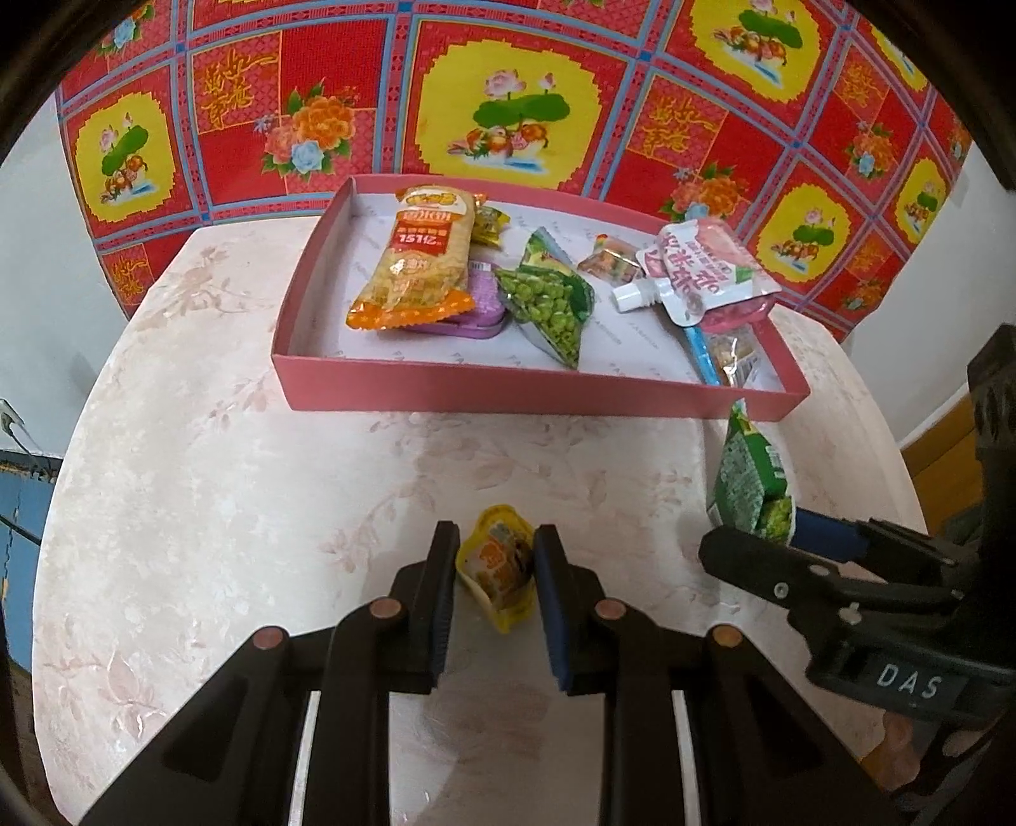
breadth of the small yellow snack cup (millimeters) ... 23
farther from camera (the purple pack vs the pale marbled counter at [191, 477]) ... purple pack
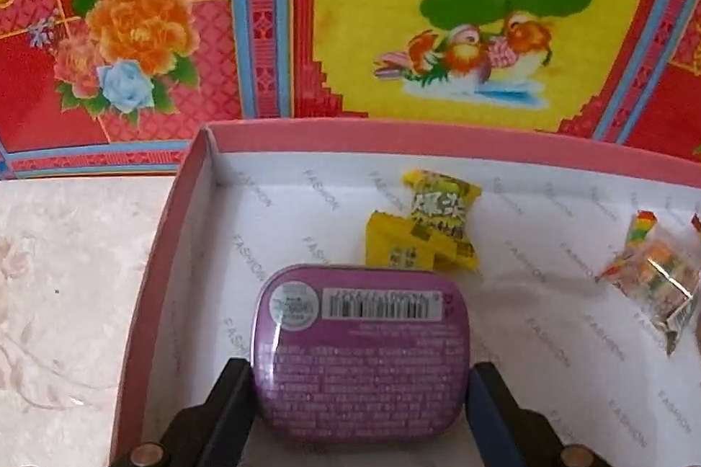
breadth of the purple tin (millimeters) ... 58
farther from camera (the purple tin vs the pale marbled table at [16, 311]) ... pale marbled table
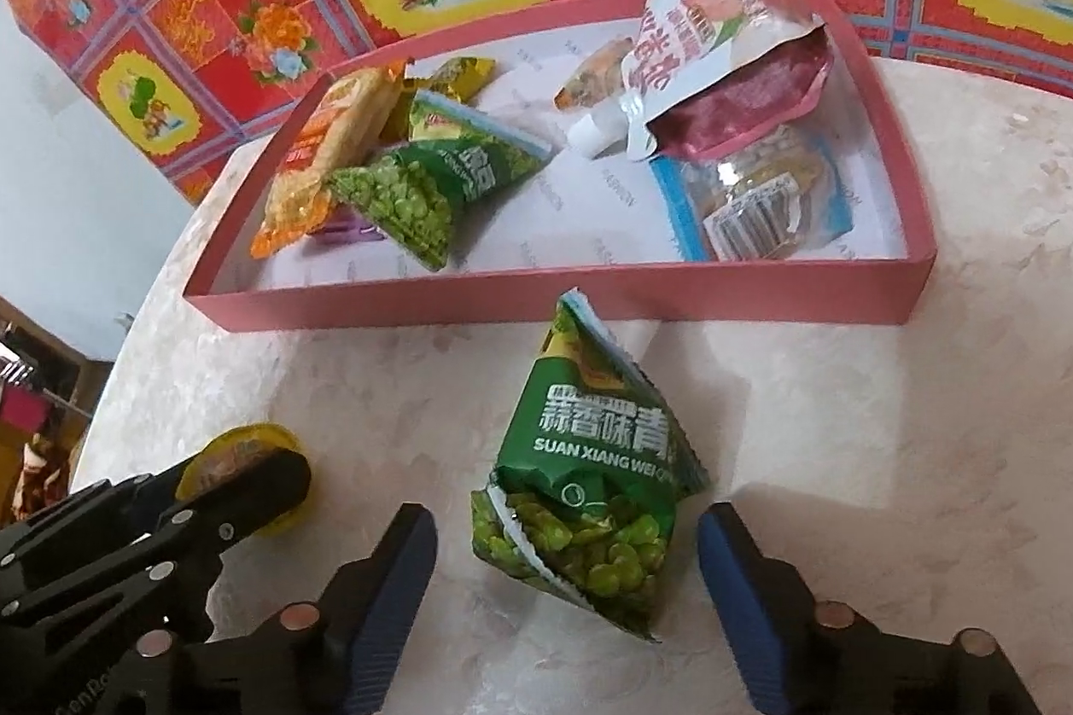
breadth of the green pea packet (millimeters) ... 42
